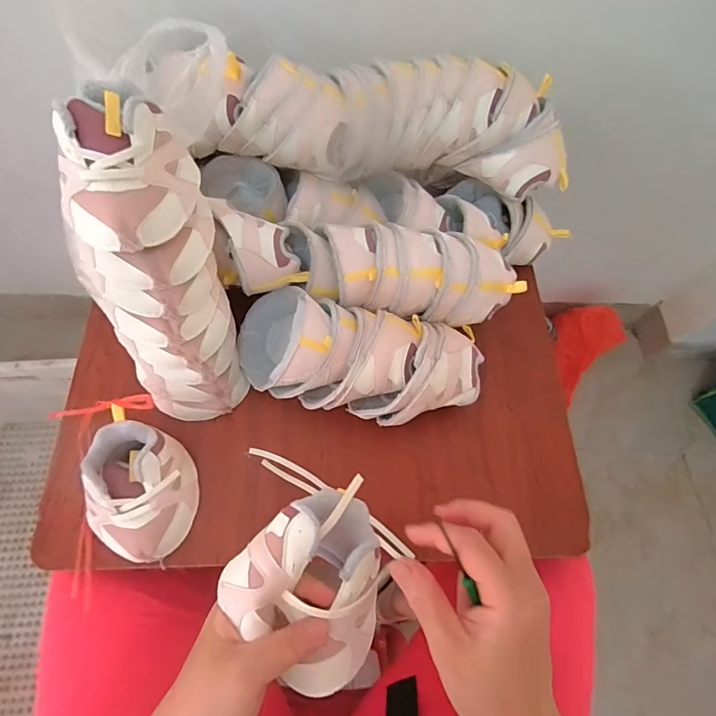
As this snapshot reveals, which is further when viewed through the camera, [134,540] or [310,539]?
[134,540]

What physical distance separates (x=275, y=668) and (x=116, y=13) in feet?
2.07

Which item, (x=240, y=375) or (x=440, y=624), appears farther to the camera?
(x=240, y=375)

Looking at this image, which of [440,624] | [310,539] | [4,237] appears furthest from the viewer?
[4,237]

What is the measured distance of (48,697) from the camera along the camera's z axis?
39.6 cm

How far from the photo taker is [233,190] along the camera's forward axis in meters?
0.58

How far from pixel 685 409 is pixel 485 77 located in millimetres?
1063

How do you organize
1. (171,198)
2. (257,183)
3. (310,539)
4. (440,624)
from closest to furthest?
(440,624), (310,539), (171,198), (257,183)

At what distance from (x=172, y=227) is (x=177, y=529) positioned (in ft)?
0.96

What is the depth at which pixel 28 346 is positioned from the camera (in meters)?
1.12

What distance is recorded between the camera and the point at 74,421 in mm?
482

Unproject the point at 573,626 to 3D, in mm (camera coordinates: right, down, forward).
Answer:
(245, 305, 498)

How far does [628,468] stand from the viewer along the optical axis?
3.902 ft

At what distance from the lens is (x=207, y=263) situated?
0.41 m

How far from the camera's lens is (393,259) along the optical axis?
46.4cm

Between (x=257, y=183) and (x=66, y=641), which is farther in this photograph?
(x=257, y=183)

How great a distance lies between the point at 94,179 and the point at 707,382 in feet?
4.45

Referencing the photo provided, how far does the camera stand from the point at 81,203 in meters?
0.33

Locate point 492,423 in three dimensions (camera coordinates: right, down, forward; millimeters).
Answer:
(157, 77, 512)

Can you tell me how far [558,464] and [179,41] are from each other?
1.820 feet

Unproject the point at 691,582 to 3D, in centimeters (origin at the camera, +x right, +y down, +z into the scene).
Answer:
(74.6, 50.2, 98.1)

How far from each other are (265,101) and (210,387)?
0.31m

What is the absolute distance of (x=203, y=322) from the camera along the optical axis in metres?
0.42
